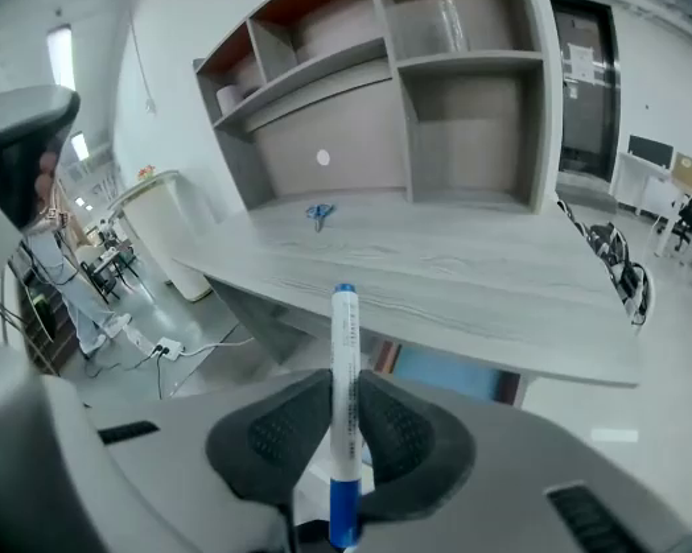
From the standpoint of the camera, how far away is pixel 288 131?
1.822 ft

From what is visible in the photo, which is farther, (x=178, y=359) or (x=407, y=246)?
(x=178, y=359)

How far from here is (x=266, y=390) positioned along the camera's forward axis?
0.08m

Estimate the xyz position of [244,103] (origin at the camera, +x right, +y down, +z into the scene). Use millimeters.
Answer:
(-279, -473, 405)

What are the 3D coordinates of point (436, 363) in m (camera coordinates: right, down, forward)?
(0.125, 0.121, 0.249)

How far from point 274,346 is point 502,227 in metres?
1.00

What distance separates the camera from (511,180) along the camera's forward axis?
35.2 cm

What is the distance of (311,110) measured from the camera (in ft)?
1.56

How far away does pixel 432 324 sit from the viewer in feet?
0.56

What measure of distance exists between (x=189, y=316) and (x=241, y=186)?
86.0 cm

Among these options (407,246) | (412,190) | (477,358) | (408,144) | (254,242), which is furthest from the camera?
(254,242)

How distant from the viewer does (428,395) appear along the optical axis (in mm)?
72

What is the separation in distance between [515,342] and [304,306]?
8.39 inches

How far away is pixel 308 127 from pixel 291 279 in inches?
20.58

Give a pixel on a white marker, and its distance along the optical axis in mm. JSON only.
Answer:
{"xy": [344, 350], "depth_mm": 113}

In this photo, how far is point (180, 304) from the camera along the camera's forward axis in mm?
1134

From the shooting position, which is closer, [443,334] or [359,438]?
[359,438]

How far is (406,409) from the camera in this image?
0.07m
